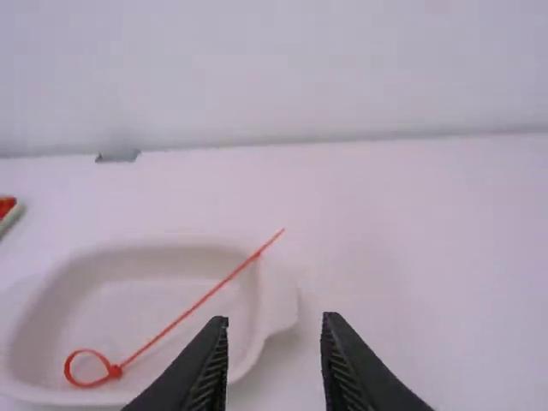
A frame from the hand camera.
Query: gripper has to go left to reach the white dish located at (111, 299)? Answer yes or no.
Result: Yes.
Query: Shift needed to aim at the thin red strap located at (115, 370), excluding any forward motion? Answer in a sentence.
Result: In the plane perpendicular to the gripper's axis, the tool must move to align with the thin red strap located at (115, 370) by 121 mm left and 145 mm down.
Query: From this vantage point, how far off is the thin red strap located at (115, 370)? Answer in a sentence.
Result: The distance from the camera to the thin red strap located at (115, 370) is 250 mm.
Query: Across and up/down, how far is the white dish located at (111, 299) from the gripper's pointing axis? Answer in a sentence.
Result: In gripper coordinates, pointing the fingers straight at the white dish located at (111, 299) calls for a shift of 152 mm left and 136 mm down.
